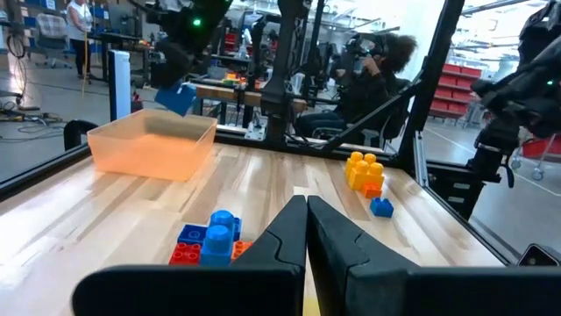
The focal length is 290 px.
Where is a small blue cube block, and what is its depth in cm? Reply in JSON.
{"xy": [380, 206], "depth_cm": 51.1}
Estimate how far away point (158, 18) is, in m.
0.46
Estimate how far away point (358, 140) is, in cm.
81.4
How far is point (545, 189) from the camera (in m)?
3.45
